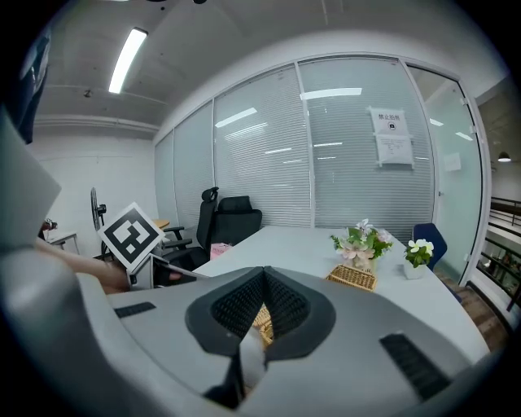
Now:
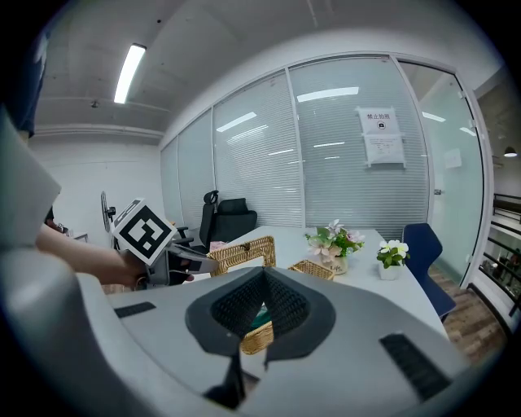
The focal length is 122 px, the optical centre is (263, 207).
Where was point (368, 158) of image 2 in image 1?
[379, 158]
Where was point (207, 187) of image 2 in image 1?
[206, 184]
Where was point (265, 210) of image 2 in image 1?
[270, 209]
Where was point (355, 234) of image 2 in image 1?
[384, 235]
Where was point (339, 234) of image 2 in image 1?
[371, 234]
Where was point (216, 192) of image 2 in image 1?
[215, 189]
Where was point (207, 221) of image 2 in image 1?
[206, 221]
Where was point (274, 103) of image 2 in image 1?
[282, 97]
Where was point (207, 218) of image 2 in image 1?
[207, 217]
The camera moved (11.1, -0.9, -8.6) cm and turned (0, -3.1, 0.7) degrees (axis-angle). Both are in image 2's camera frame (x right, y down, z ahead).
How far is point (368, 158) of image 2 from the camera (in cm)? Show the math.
In image 1: (379, 158)
Lens distortion: too large to triangulate
Depth ≈ 72.6 cm
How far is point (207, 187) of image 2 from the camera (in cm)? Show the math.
In image 1: (206, 184)
Lens distortion: small
With the camera's turn undone = (206, 184) rotated by (0, 3.1, -0.7) degrees = (214, 185)
Parallax in x = 214 - 207 = 7 px, too small to triangulate
Depth ≈ 163.1 cm
